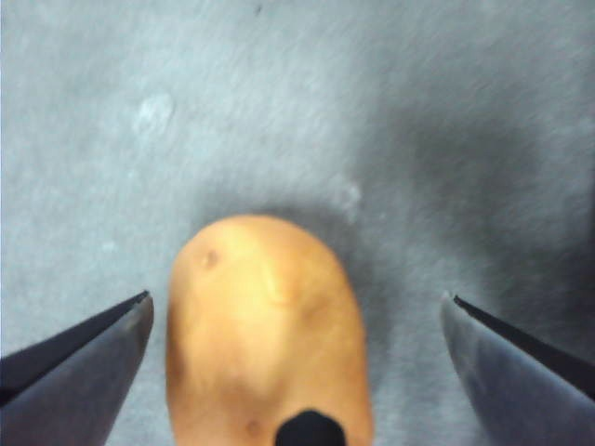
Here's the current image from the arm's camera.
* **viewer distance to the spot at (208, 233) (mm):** 130
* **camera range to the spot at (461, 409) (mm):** 149
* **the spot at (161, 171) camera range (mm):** 179
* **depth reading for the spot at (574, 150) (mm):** 166
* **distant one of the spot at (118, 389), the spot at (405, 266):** spot at (405, 266)
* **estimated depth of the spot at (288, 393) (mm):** 101
